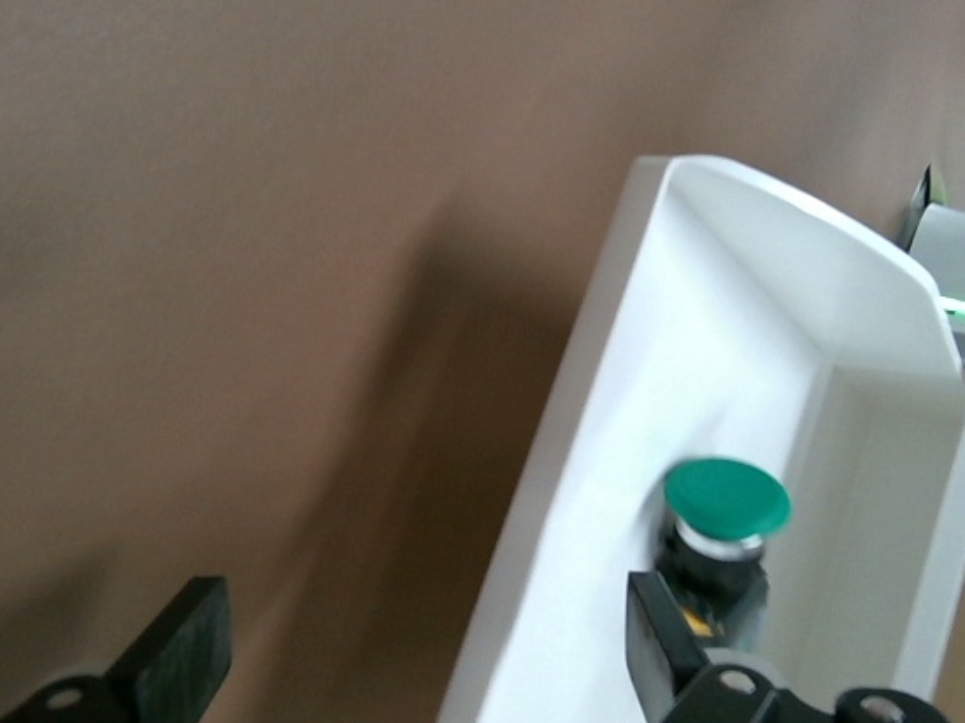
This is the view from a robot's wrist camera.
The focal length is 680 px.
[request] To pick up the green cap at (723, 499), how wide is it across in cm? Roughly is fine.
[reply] Around 4 centimeters.
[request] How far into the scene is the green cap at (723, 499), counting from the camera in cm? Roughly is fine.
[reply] Around 22 centimeters.
